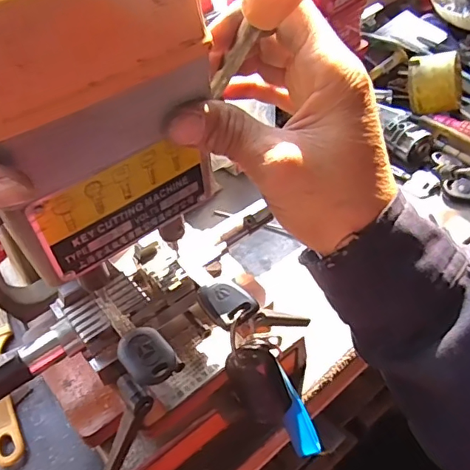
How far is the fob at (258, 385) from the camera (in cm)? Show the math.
Opposite edges: (242, 346), (276, 423)
Real span: about 5.2 cm
Apparent span = sqrt((276 - 242)^2 + (423 - 346)^2) = 84 px
Focal length: about 500 px
Depth = focal length * real span / apparent span = 500 * 5.2 / 84 = 31.0 cm
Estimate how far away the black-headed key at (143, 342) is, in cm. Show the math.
Opposite edges: (98, 293), (162, 382)
Real span: about 6.1 cm
Apparent span = sqrt((162 - 98)^2 + (382 - 293)^2) = 110 px
Depth = focal length * real span / apparent span = 500 * 6.1 / 110 = 27.7 cm
